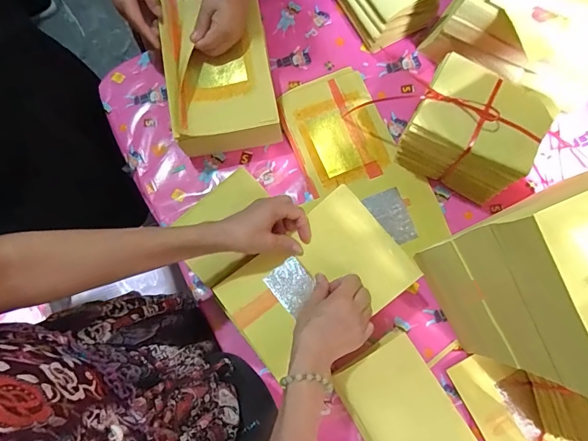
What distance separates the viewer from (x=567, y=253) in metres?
0.317

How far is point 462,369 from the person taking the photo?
1.894 feet

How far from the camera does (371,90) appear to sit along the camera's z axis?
688 millimetres

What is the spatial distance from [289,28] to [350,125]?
0.213 meters

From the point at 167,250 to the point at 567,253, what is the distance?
0.382m

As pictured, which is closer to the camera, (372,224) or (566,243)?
(566,243)

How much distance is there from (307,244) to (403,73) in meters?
0.359

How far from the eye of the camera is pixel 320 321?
474 mm

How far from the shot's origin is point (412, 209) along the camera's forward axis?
2.102 feet

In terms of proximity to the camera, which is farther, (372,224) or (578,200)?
(372,224)

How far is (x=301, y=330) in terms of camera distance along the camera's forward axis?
474mm

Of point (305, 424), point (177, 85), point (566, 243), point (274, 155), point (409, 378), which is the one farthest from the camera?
point (274, 155)

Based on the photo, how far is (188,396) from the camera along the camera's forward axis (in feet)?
1.320

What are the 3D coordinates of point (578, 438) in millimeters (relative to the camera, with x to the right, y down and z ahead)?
(343, 262, 482)

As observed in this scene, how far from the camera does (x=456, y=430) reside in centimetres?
49.9

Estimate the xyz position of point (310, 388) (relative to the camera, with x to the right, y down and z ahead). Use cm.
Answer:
(1.8, 17.8, 42.3)

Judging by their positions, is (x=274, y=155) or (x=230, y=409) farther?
(x=274, y=155)

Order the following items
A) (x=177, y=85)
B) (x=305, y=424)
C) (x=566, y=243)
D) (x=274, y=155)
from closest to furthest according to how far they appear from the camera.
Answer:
(x=566, y=243) < (x=305, y=424) < (x=177, y=85) < (x=274, y=155)

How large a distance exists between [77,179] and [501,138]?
0.635 metres

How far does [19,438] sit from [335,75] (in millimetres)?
638

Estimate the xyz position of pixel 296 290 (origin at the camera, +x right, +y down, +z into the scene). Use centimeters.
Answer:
(0.4, 9.5, 54.3)

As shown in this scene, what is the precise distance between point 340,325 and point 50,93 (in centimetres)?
49.5

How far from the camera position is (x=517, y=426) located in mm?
549
